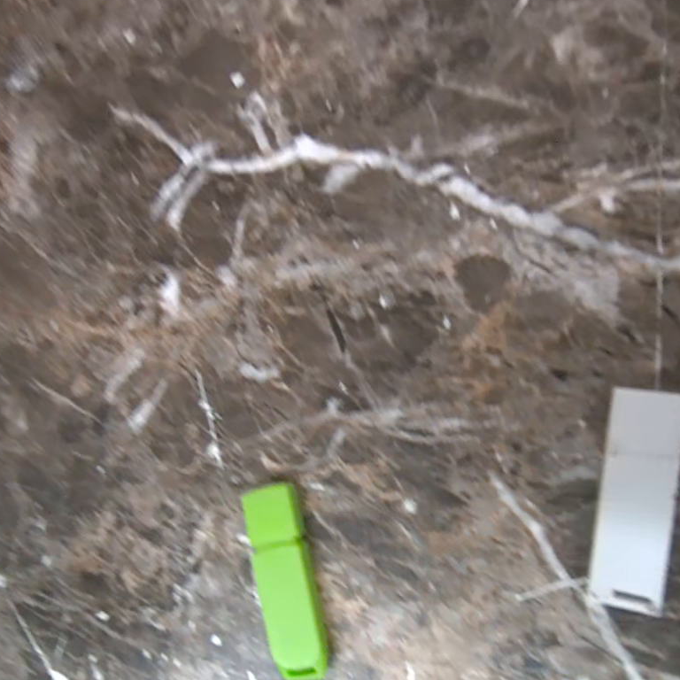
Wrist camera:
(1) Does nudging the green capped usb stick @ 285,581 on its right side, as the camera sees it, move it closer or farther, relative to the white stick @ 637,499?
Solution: farther
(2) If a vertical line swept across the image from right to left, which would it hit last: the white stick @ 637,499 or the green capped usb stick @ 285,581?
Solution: the green capped usb stick
